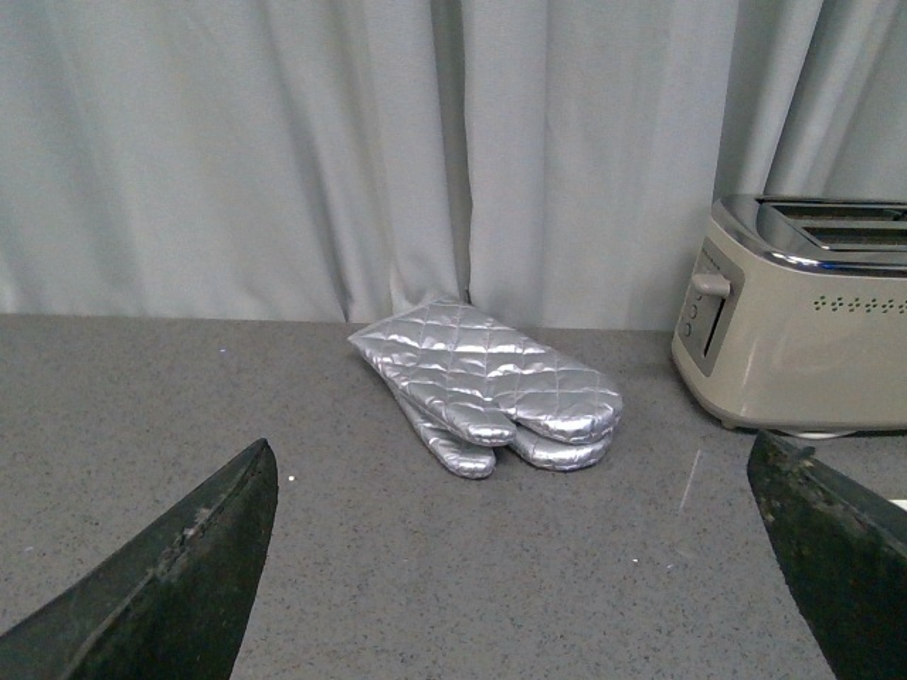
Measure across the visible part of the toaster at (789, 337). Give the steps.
Actual span: about 22.9 cm
Edges: (789, 197), (789, 431)
Apparent span = 431 - 197 = 234 px
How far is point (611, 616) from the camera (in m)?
0.372
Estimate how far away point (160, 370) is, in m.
0.596
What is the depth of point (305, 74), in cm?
54.9
